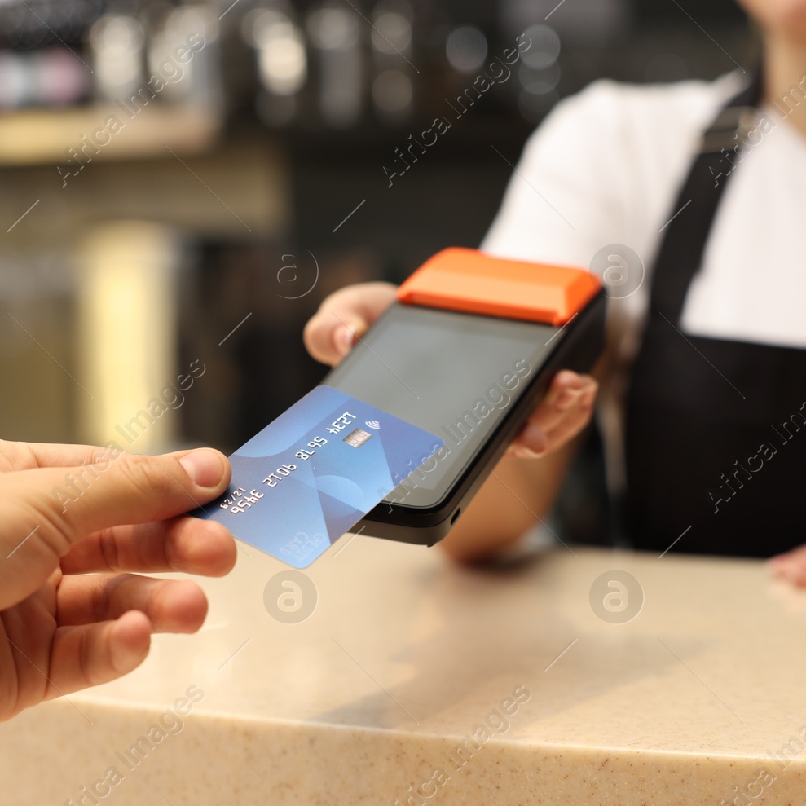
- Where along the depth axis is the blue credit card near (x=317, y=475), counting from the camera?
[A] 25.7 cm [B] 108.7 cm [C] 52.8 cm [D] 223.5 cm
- [C] 52.8 cm
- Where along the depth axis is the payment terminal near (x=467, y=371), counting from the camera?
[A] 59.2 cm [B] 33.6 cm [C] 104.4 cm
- [A] 59.2 cm
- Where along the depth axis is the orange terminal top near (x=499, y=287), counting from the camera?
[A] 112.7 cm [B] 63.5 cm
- [B] 63.5 cm
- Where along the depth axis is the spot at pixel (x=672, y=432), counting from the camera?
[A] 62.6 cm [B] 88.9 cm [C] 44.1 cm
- [B] 88.9 cm
